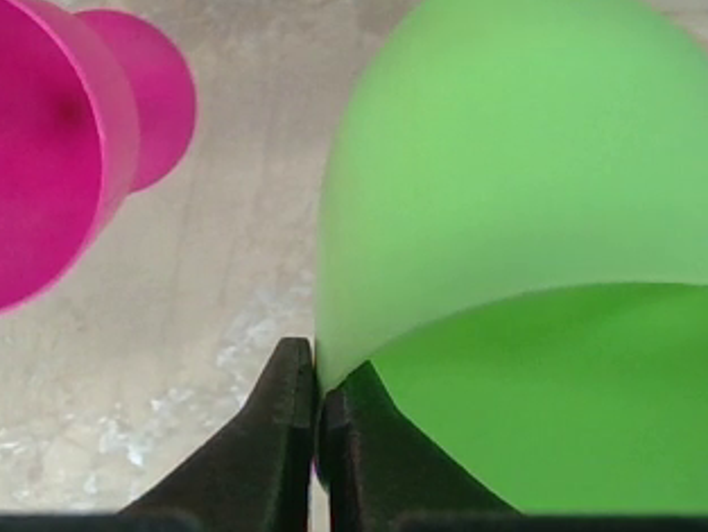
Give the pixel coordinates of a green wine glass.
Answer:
(562, 157)

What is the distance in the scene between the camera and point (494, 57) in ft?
0.433

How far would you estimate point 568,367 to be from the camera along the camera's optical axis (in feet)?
0.563

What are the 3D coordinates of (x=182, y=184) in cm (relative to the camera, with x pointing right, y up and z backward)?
(-7.2, 3.4, -36.8)

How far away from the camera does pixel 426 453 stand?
9.5 centimetres

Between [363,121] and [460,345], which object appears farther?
[460,345]

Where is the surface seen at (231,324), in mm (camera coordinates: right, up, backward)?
(-53, -25, -383)

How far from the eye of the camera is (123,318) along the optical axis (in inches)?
15.00

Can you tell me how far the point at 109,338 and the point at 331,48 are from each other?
155 millimetres

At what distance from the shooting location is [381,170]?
0.130 metres

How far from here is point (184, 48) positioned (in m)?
0.356

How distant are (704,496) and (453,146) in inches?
3.01

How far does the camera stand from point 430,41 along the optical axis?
14.5cm

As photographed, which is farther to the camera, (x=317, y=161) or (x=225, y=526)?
(x=317, y=161)

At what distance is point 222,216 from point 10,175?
10.3 centimetres

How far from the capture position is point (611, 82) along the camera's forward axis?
0.404 ft

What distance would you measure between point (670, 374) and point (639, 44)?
0.204 ft

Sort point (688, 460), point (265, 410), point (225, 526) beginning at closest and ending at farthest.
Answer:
point (225, 526) → point (265, 410) → point (688, 460)
